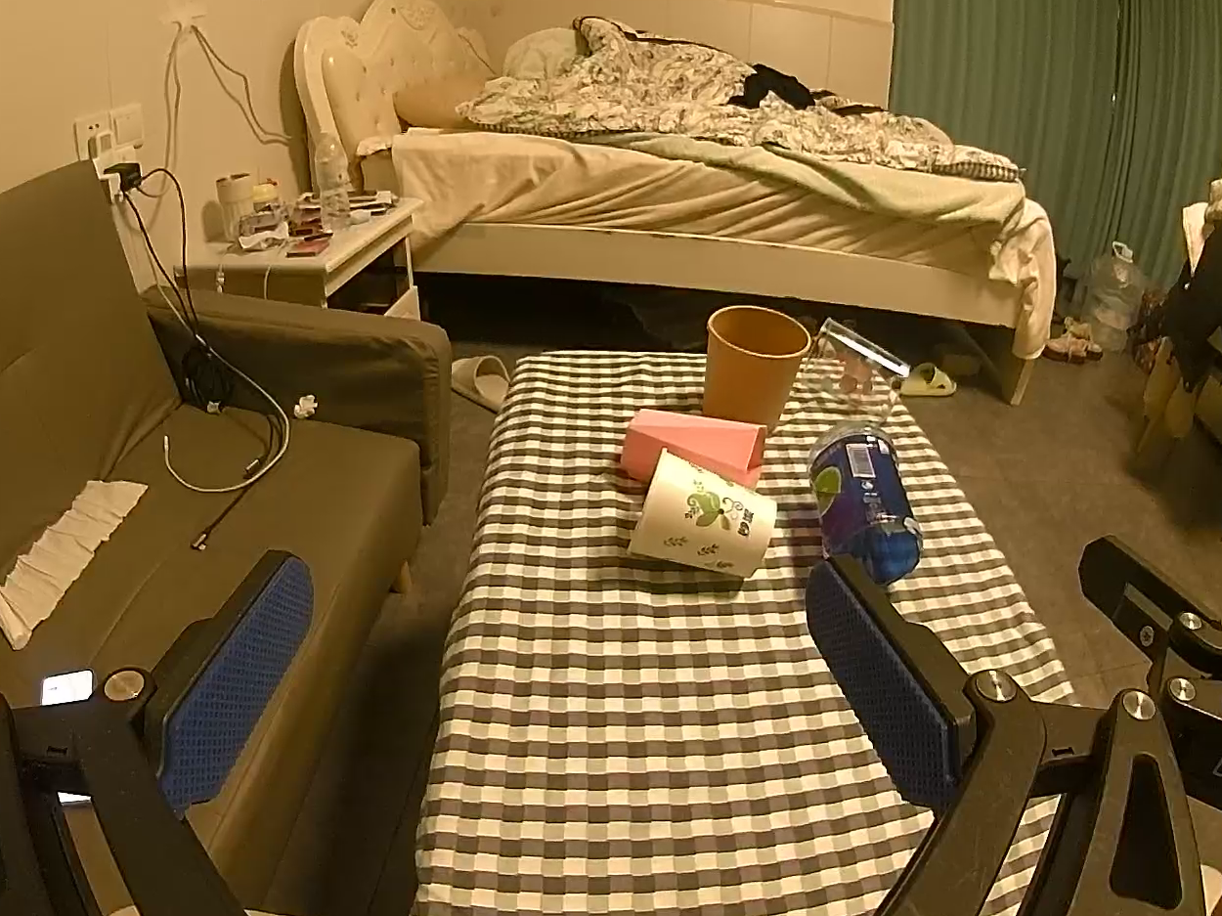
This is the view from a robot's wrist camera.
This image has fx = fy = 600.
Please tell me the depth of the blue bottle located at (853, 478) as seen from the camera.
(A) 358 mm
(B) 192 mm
A
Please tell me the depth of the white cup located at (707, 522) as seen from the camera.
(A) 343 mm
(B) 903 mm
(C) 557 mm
A
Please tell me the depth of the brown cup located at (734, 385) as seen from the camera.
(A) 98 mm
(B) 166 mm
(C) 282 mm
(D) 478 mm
D
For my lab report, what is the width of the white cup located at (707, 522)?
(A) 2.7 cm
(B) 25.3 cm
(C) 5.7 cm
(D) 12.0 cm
C
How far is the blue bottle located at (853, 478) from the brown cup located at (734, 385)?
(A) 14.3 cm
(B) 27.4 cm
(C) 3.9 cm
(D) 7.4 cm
A
